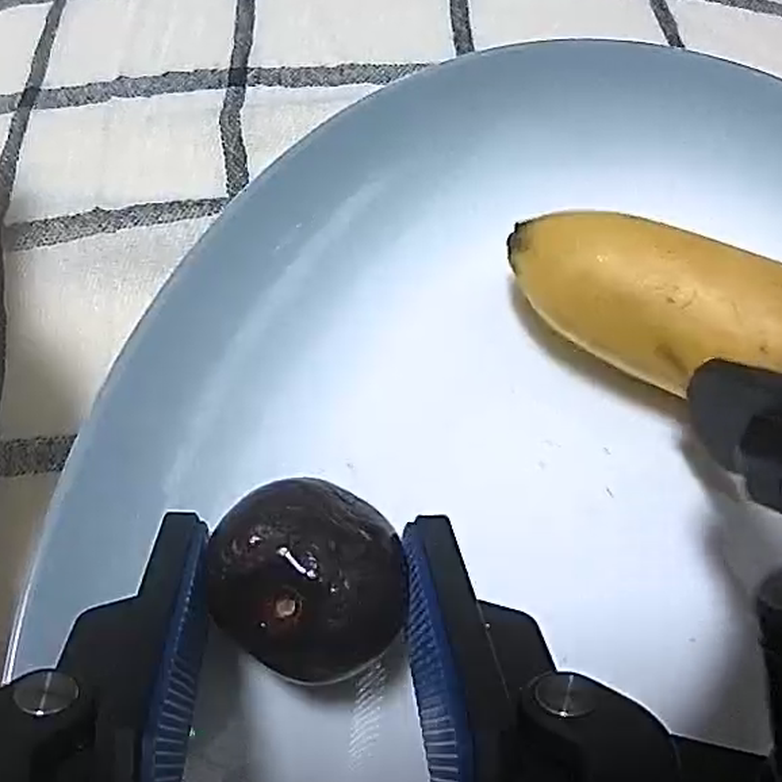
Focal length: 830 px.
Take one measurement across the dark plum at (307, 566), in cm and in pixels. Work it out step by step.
Physical size ≈ 3.0 cm
Edge pixels: (307, 478), (307, 685)
Size in the image = 685 - 478 = 207 px
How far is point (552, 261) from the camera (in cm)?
14.3
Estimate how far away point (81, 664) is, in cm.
8.5
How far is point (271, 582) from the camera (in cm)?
10.8
